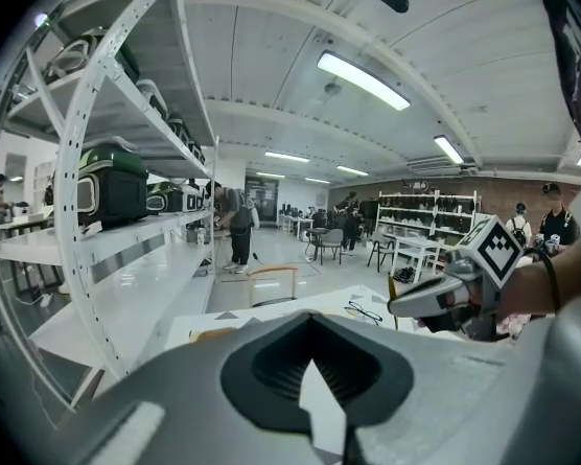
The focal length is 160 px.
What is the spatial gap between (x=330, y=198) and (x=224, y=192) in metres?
3.43

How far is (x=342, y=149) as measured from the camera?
12.454ft

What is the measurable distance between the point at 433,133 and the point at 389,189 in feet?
7.91

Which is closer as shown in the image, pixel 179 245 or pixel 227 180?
pixel 179 245

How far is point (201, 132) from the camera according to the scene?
133.4cm

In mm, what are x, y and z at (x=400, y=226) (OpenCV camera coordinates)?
(3223, -198, 3993)

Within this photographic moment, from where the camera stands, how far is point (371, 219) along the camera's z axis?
4810 millimetres

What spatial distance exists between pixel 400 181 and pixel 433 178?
967 millimetres

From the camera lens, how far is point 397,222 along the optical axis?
4049mm

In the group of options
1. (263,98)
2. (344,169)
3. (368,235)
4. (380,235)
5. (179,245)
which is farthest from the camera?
(368,235)

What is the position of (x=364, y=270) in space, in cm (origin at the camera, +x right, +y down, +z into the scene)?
(143.8, 74.4, 284.6)

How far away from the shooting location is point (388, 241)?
2.97 m

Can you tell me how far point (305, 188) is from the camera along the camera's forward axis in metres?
4.81

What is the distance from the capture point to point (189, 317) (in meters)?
0.43

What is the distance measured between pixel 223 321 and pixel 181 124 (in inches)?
43.48

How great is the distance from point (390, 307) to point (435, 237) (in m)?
4.31

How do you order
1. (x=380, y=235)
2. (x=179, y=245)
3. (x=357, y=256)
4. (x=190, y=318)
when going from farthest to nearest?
(x=357, y=256), (x=380, y=235), (x=179, y=245), (x=190, y=318)

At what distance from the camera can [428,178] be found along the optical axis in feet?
11.00

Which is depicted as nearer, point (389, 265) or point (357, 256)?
point (389, 265)

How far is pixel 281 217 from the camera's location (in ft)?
16.66

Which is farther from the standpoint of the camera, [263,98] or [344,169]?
[344,169]

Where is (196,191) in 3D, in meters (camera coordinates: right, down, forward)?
(-1.014, -0.440, 1.576)

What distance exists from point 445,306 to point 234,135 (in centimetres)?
453.1
